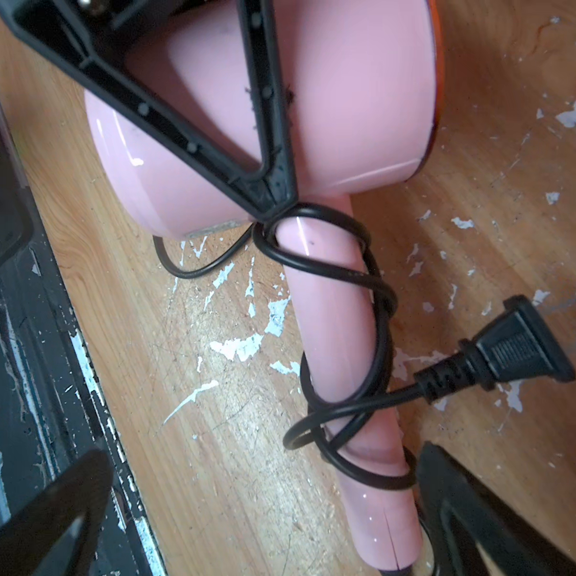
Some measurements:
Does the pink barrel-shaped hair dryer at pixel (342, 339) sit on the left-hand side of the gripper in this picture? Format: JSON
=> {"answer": false}
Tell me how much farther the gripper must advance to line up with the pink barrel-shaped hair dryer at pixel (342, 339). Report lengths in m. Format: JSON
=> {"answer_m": 0.042}
